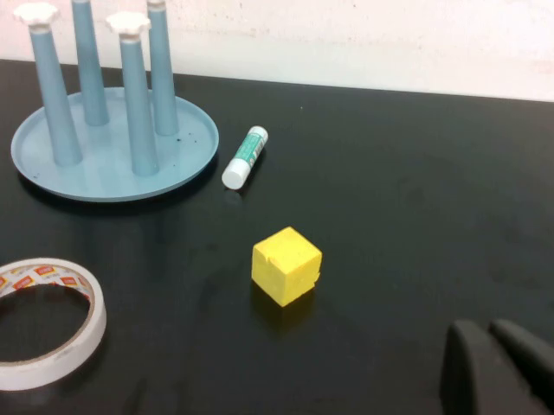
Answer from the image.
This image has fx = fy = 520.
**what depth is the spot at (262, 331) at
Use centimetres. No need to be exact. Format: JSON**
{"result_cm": 39}

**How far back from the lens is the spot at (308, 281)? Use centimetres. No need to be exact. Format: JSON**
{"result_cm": 41}

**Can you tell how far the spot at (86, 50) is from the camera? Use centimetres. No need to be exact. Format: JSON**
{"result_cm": 52}

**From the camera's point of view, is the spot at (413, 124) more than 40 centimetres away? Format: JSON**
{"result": true}

